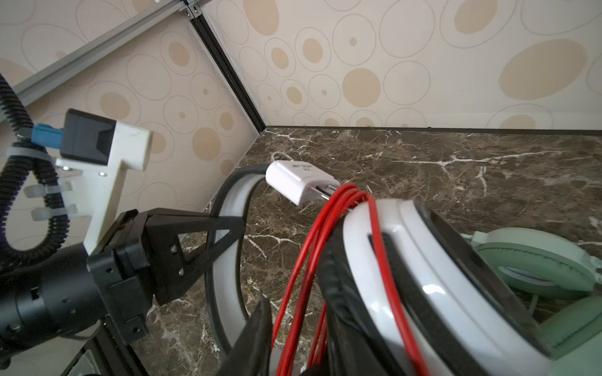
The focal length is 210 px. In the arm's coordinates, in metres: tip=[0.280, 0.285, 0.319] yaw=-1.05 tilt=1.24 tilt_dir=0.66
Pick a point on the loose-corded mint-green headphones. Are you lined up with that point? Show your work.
Loose-corded mint-green headphones: at (540, 264)
Where the gripper would land if lowered straight down: (310, 314)
Error right in the image ≈ 0.202 m
Error up in the image ≈ 0.069 m
Image right, in the arm's axes = (cos(yaw), sin(yaw)) = (cos(-1.05), sin(-1.05)) = (0.498, -0.867)
Image up, in the arm's axes = (-sin(yaw), cos(yaw)) = (0.867, 0.498)
Move = error right × image right + error up × image up = 0.202 × (0.498, -0.867) + 0.069 × (0.867, 0.498) = (0.160, -0.141) m
Goal = tip + move = (0.280, 0.285) + (0.160, -0.141) = (0.440, 0.144) m
Length of the move = √(0.160² + (-0.141)²) = 0.213 m
Lined up (within 0.02 m)? 0.213 ≥ 0.02, so no
